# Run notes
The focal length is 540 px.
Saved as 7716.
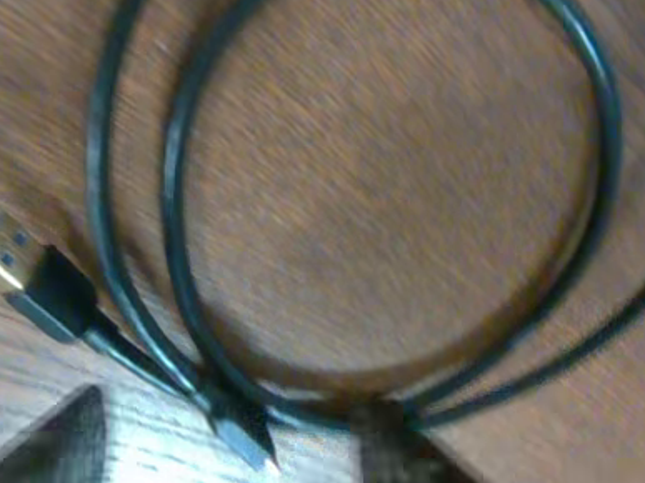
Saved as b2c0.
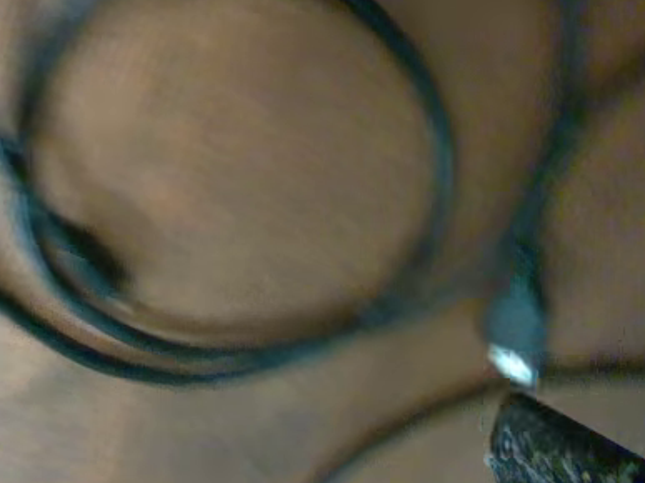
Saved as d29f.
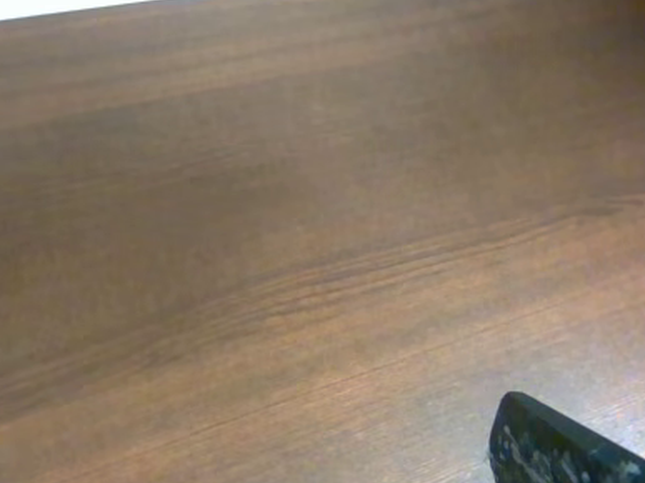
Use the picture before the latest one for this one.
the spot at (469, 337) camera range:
22cm.
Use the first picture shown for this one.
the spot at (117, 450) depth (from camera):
15cm.
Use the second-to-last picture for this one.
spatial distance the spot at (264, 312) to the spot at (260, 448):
6cm.
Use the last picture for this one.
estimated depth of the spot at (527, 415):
9cm.
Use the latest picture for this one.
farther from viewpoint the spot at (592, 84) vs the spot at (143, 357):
The spot at (592, 84).
